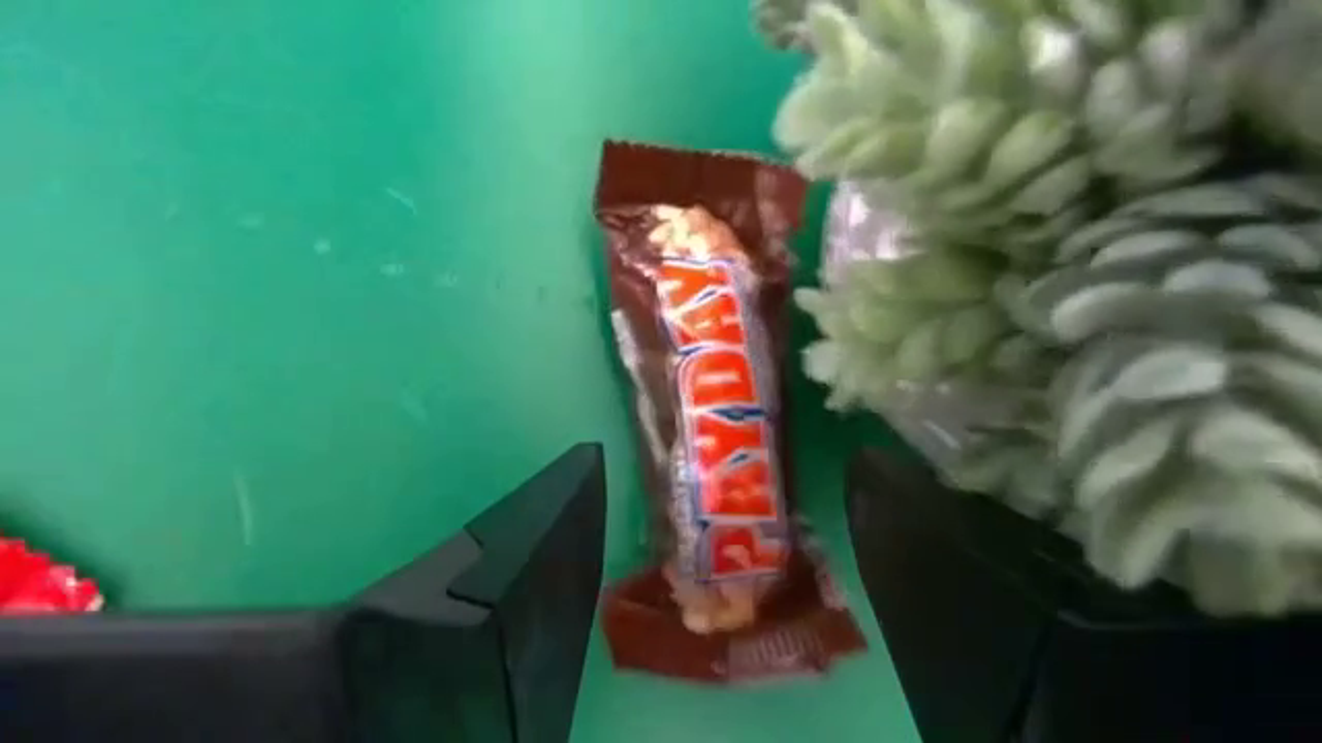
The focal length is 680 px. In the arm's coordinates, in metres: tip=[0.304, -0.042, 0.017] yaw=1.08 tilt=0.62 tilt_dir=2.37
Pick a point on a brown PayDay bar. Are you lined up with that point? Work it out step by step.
Brown PayDay bar: pixel (713, 413)
Spot straight below the gripper: (718, 485)
Offset right in the picture ≈ -0.001 m
Offset up in the picture ≈ 0.012 m
Picture right, in the arm's axes = (cos(yaw), sin(yaw)) = (cos(1.08), sin(1.08)) = (0.471, 0.882)
Picture up, in the arm's axes = (-sin(yaw), cos(yaw)) = (-0.882, 0.471)
Move = offset right * picture right + offset up * picture up = -0.001 * (0.471, 0.882) + 0.012 * (-0.882, 0.471) = (-0.011, 0.005) m
New position = tip + move = (0.304, -0.042) + (-0.011, 0.005) = (0.293, -0.037) m
Length of the move = sqrt((-0.011)^2 + 0.005^2) = 0.012 m
Lined up (within 0.02 m)? 0.012 < 0.02, so yes
